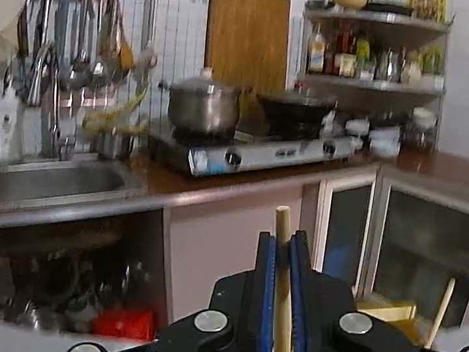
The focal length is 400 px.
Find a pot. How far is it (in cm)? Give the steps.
Location: (203, 105)
Opposite edges: (169, 102), (238, 102)
Size in pixels = 238 - 169 = 69 px
True size ≈ 23.2 cm
Distance = focal length · true size / size in pixels = 400 · 23.2 / 69 = 134.5 cm
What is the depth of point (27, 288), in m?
1.21
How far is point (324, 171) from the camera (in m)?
1.41
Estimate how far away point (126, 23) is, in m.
1.40
